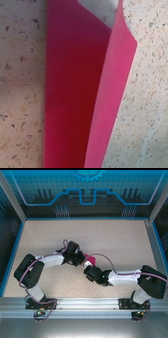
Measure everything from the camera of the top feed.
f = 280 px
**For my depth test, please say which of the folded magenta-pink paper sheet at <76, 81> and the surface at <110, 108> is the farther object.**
The surface at <110, 108>

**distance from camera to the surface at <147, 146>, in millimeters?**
244 millimeters

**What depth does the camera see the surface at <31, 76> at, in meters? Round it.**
0.12 meters

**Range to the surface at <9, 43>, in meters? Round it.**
0.11 meters

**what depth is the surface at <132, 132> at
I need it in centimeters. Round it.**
21 centimeters

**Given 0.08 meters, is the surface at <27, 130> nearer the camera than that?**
No

